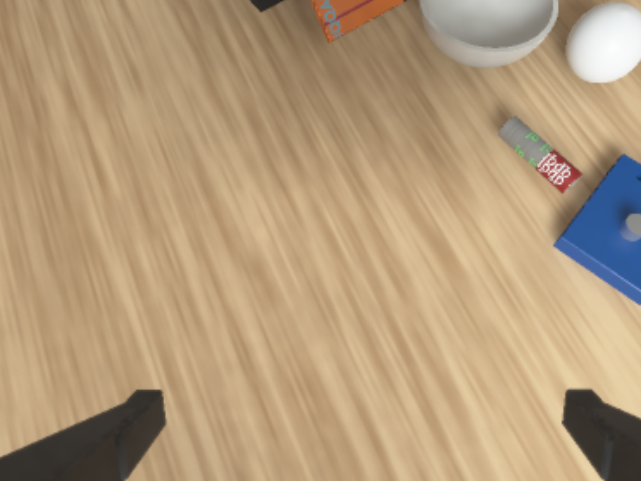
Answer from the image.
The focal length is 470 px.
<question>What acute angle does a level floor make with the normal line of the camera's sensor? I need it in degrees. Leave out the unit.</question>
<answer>65</answer>
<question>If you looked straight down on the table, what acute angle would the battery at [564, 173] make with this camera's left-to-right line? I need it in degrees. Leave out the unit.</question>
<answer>52</answer>
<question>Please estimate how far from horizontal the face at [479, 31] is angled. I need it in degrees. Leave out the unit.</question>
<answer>0</answer>
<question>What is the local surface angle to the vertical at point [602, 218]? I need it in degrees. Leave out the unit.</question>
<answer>90</answer>
